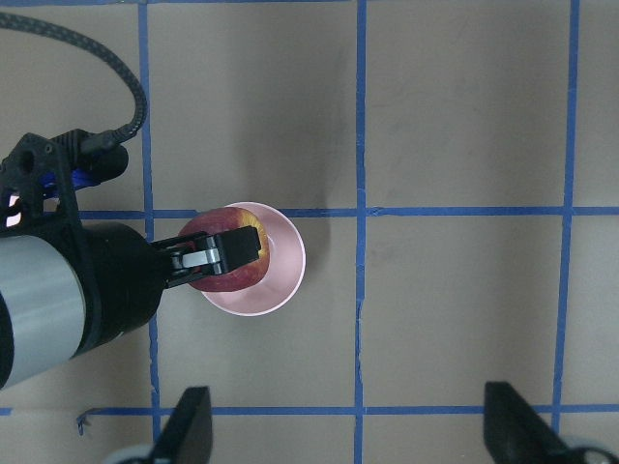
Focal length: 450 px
move needed by the fingertips to reach the apple, gripper frame
Left by 9.5 cm / up by 4.4 cm / forward by 22.6 cm

